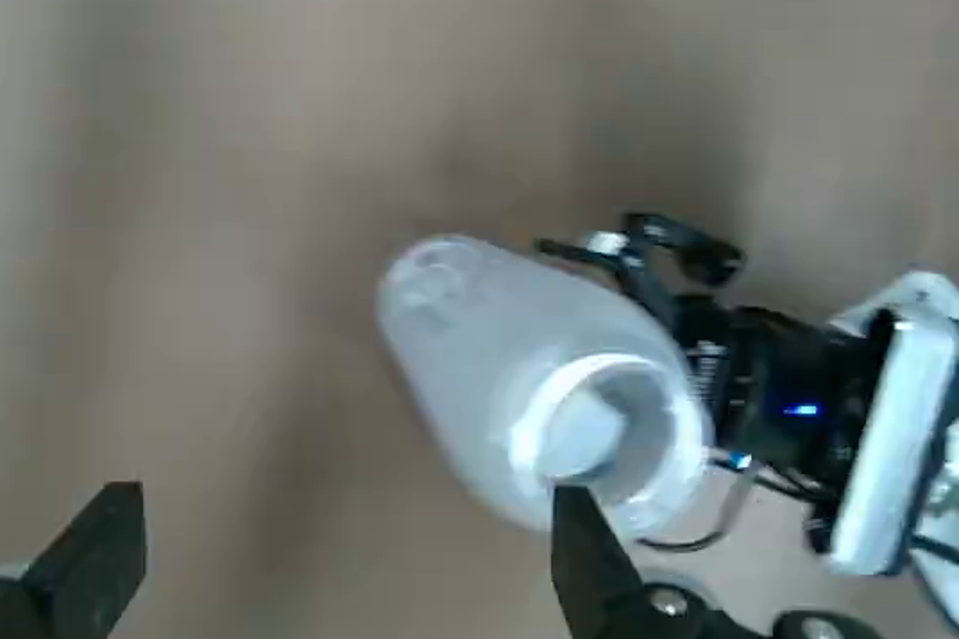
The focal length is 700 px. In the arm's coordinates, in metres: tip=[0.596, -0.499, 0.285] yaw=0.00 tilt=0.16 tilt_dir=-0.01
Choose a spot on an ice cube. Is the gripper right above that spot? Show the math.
Ice cube: pixel (587, 435)
Going straight down, the gripper lands at: (310, 292)
Gap right in the picture: about 0.107 m
Gap up in the picture: about -0.035 m
Picture right, in the arm's axes = (cos(yaw), sin(yaw)) = (cos(0.00), sin(0.00)) = (1.000, 0.000)
Picture up, in the arm's axes = (-sin(yaw), cos(yaw)) = (0.000, 1.000)
Move = gap right * picture right + gap up * picture up = 0.107 * (1.000, 0.000) + (-0.035) * (0.000, 1.000) = (0.107, -0.035) m
Goal = tip + move = (0.596, -0.499) + (0.107, -0.035) = (0.703, -0.534) m
Distance to move = sqrt(0.107^2 + (-0.035)^2) = 0.113 m
Lined up (within 0.02 m)? 0.113 >= 0.02, so no
